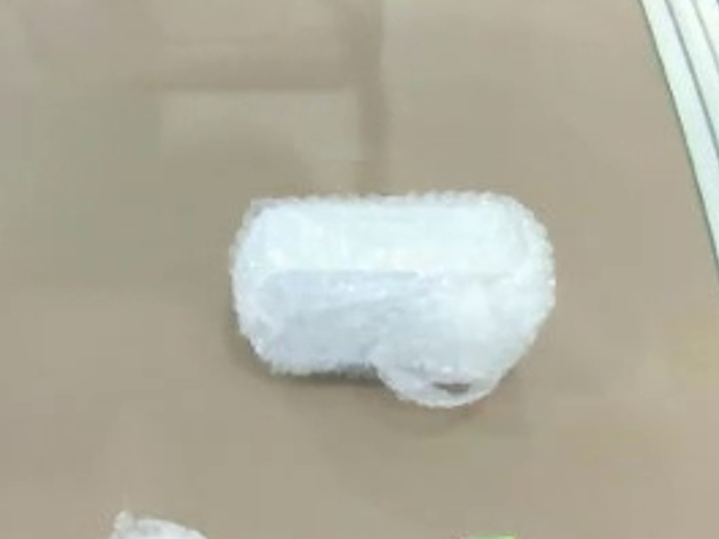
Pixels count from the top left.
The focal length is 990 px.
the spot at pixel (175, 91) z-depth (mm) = 624
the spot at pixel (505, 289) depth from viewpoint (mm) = 467
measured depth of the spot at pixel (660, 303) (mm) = 572
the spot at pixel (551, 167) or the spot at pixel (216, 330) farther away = spot at pixel (551, 167)
